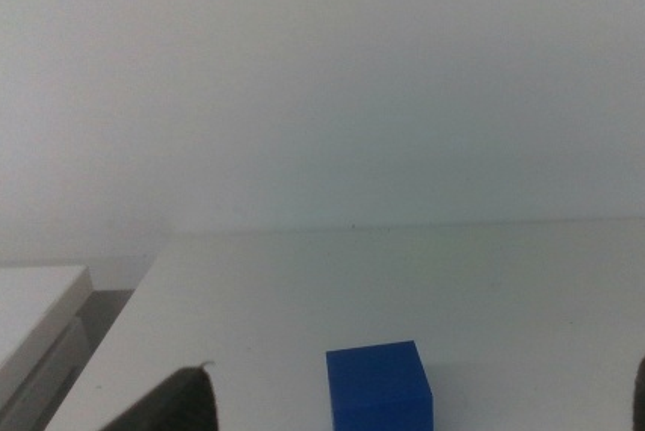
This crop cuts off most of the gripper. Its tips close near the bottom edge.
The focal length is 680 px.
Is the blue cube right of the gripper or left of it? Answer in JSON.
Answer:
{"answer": "left"}
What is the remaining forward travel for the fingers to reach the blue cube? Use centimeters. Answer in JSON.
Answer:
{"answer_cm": 17.9}
